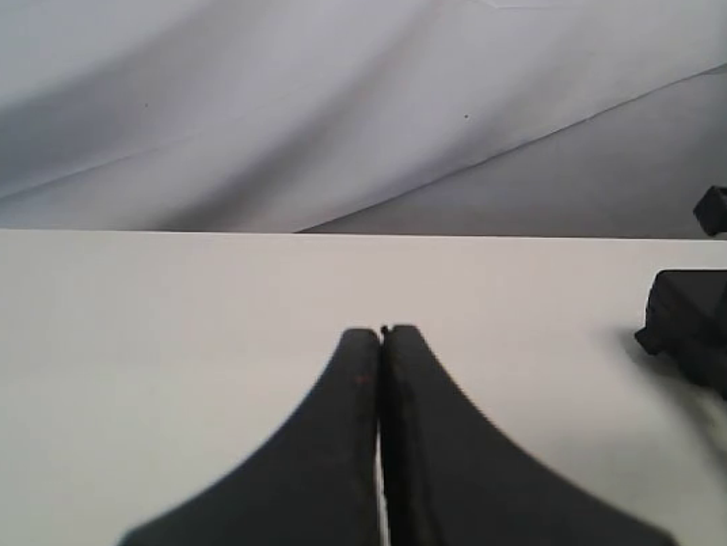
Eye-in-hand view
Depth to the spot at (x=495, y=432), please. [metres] Approximately 0.084 m
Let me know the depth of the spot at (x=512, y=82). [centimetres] Approximately 90.5 cm
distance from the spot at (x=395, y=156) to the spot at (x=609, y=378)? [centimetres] Approximately 52.2 cm
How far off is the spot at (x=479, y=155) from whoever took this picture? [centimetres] Approximately 95.4 cm
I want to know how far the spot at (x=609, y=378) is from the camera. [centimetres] Approximately 49.8 cm
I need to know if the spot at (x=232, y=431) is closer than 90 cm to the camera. Yep
